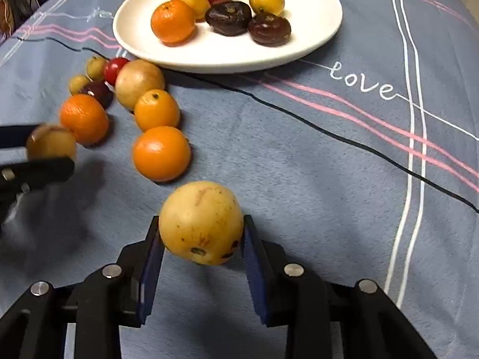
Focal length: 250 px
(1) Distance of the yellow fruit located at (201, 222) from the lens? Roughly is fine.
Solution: 4 inches
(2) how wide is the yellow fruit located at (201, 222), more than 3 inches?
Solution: Nope
